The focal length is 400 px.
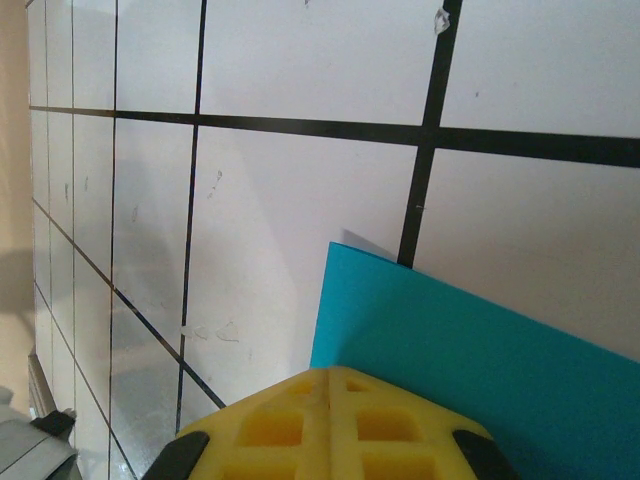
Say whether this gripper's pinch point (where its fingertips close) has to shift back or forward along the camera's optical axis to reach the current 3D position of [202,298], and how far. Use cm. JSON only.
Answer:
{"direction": "forward", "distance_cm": 5.8}

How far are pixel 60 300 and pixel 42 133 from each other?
6.54 inches

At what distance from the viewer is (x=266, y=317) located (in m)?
0.120

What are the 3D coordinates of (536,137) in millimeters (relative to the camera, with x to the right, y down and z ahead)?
(35, -17, 62)

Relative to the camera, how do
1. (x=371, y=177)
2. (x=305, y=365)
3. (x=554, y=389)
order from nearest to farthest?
1. (x=554, y=389)
2. (x=371, y=177)
3. (x=305, y=365)

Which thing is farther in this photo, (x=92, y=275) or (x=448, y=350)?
(x=92, y=275)

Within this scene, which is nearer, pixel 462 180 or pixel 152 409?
pixel 462 180

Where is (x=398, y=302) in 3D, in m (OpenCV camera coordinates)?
(0.016, 0.012, 0.081)

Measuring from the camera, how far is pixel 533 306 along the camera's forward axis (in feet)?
0.211

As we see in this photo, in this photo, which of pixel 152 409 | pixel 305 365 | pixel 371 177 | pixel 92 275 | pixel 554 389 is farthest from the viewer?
pixel 92 275

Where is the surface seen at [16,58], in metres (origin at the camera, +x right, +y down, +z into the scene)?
(-0.346, -0.212, 0.447)

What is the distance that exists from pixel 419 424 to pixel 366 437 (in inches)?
0.47

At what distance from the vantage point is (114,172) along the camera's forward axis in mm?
223

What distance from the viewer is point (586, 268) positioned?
0.058 metres

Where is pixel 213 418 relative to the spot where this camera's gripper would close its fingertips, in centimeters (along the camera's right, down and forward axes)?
(-2.1, -0.4, -2.4)

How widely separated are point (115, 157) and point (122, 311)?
3.45 inches

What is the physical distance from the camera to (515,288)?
0.066 metres

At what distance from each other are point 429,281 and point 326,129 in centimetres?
4.5

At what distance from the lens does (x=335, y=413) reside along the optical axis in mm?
69

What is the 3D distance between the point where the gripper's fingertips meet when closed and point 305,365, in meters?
0.016

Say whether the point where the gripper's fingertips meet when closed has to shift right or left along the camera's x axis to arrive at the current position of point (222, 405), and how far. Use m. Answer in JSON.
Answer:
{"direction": "left", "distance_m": 0.038}

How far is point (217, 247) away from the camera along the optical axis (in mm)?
140

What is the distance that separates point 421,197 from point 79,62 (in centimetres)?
28.8

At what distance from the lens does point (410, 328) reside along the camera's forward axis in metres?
0.079

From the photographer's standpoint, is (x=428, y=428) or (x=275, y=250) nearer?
(x=428, y=428)

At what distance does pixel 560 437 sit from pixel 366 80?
77 millimetres

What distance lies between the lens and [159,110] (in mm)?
171
